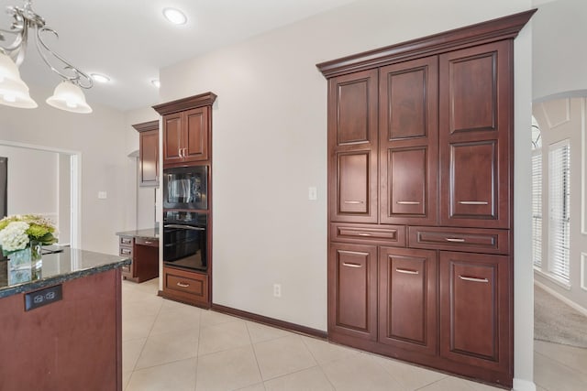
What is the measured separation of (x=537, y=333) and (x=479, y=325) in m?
1.27

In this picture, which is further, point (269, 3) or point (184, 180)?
point (184, 180)

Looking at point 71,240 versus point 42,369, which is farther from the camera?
point 71,240

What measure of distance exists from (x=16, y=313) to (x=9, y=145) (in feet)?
12.8

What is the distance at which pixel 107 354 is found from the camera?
1557 mm

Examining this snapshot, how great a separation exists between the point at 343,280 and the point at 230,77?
8.07 feet

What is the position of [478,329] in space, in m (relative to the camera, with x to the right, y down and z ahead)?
(1.30, 0.94, 1.83)

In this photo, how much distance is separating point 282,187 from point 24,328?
193 cm

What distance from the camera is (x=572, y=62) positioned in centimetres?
235

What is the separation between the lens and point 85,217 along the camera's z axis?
4551 mm

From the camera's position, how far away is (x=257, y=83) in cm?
276

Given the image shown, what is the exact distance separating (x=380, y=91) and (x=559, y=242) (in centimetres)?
365

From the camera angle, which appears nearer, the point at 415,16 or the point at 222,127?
the point at 415,16

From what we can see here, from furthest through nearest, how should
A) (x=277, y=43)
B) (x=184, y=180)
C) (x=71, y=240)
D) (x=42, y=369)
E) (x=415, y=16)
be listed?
(x=71, y=240)
(x=184, y=180)
(x=277, y=43)
(x=415, y=16)
(x=42, y=369)

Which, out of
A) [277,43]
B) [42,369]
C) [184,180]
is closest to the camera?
[42,369]

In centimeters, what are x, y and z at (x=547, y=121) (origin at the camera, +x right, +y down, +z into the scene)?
(355, -104, 365)

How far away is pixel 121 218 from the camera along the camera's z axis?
5.11 meters

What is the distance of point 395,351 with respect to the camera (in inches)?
81.8

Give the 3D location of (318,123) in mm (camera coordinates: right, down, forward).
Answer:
(233, -668, 2406)

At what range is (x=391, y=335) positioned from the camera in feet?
6.84

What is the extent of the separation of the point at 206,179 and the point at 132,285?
2.28 metres

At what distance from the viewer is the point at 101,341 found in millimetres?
1522

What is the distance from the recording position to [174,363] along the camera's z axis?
79.9 inches
